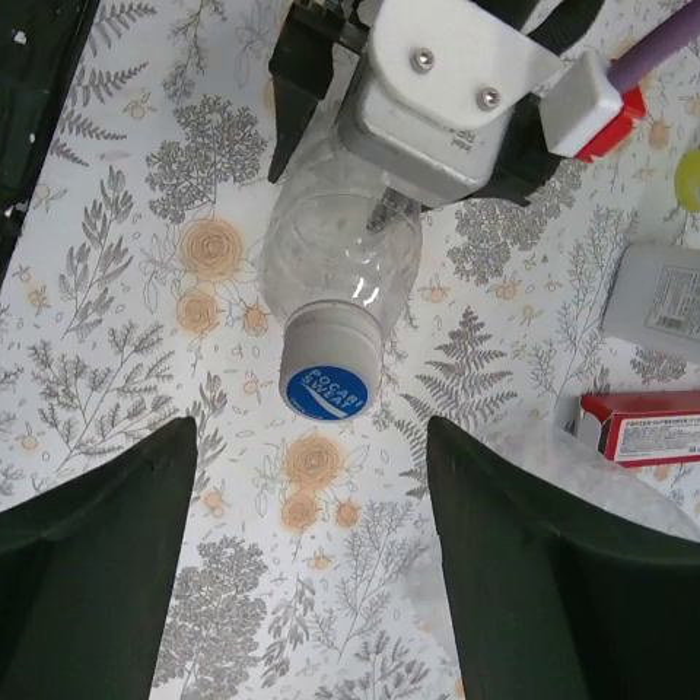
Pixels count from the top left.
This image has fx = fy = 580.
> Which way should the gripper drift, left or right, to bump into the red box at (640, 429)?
right
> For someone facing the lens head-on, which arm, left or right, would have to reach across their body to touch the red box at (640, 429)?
right
